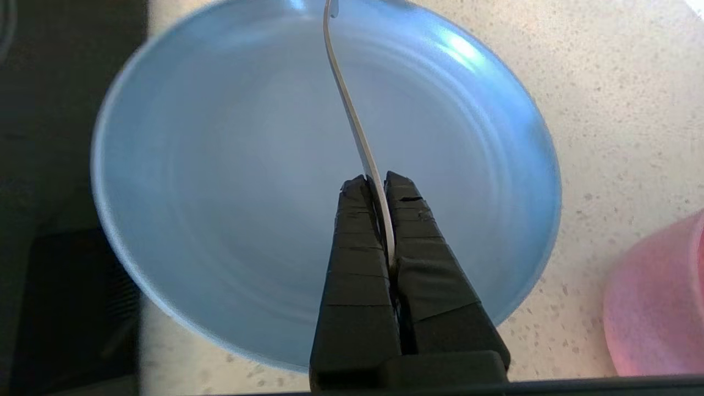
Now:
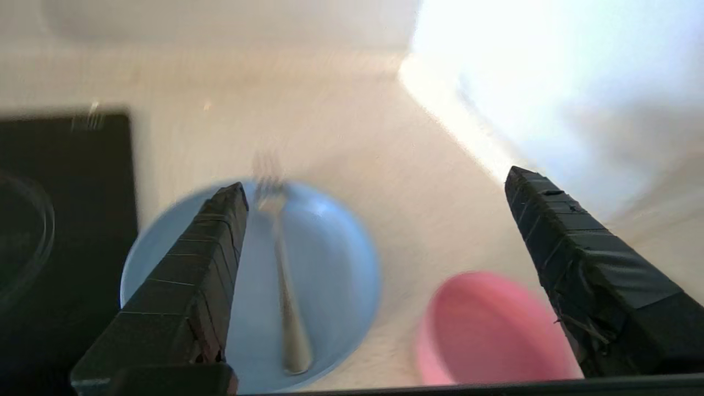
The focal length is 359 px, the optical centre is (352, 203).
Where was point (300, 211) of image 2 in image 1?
[411, 48]
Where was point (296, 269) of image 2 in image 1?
[400, 143]
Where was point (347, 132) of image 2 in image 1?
out of view
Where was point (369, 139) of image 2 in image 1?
out of view
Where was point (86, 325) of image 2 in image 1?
[48, 185]
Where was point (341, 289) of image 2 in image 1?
[475, 188]
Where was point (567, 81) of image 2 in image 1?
out of view
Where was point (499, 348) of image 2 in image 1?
out of view
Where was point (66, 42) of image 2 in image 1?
out of view
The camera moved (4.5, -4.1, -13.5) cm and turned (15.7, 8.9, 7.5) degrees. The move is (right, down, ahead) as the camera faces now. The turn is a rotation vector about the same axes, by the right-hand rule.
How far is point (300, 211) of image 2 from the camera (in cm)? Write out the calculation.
In image 1: (411, 48)
Lens distortion: small
With the camera's turn undone = (411, 48) rotated by (-15.7, -8.9, -7.5) degrees = (339, 153)
Shift in y = 153 - 211 = -58 px
Pixels from centre = 153 - 203 = -50 px
Depth = (focal length * move down - pixels from centre * move ahead) / shift = (359 * (-4.1) - (-50) * (-13.5)) / (-58) = (-1471.9 - 675) / (-58) = -2146.9 / (-58) = 37.0 cm
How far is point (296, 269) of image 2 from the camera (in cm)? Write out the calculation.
In image 1: (400, 143)
Lens distortion: small
With the camera's turn undone = (400, 143) rotated by (-15.7, -8.9, -7.5) degrees = (342, 240)
Shift in x = 342 - 296 = 46 px
Pixels from centre = 342 - 352 = -10 px
Depth = (focal length * move right - pixels from centre * move ahead) / shift = (359 * 4.5 - (-10) * (-13.5)) / 46 = (1615.5 - 135) / 46 = 1480.5 / 46 = 32.2 cm
